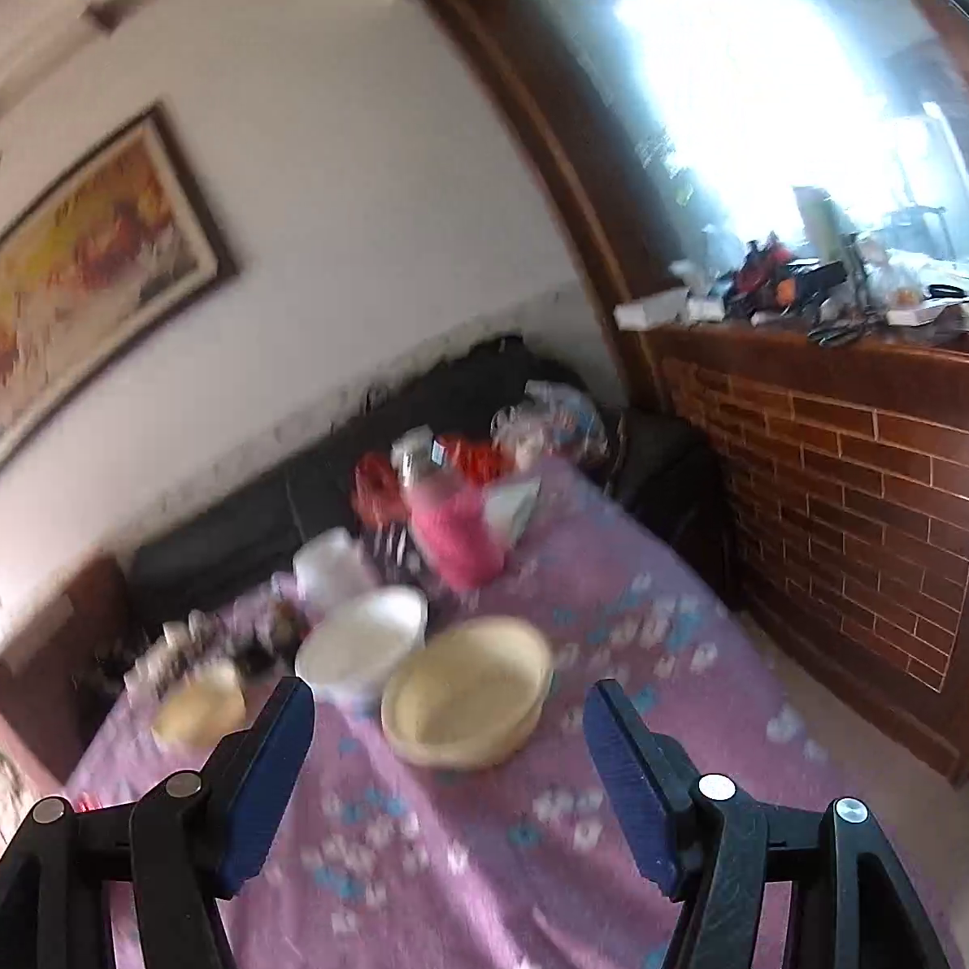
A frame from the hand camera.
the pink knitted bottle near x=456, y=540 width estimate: 9.0 cm
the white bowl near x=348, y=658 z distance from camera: 53.9 cm
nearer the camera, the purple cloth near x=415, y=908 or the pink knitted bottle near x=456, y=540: the purple cloth
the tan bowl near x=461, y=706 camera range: 43.4 cm
